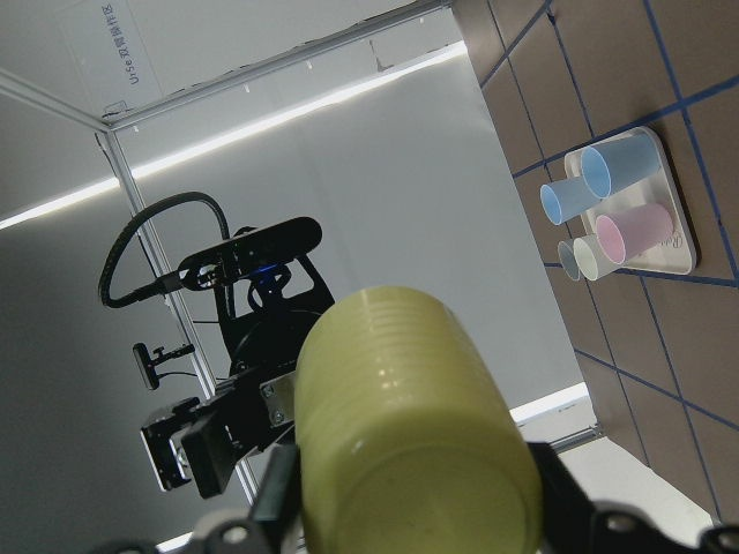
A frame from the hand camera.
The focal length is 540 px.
### What's the grasp width for the cup @ (627,233)? [m] Roughly is fine.
0.07 m.

